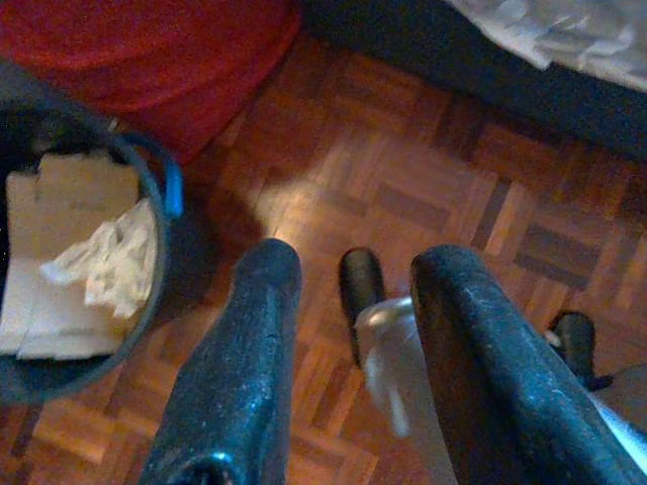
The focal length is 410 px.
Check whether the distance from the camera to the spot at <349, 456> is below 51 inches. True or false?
true
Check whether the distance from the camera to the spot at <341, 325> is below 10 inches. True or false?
false
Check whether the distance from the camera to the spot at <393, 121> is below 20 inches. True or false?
false
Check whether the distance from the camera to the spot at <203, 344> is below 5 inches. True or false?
true
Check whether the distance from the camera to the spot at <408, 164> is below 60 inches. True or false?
true
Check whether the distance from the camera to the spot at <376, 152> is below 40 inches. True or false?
true
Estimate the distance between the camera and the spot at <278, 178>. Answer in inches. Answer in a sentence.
From where the picture was taken, the spot at <278, 178> is about 26.6 inches away.
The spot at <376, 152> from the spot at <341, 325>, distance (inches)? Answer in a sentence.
As the crow flies, the spot at <376, 152> to the spot at <341, 325> is 11.4 inches.
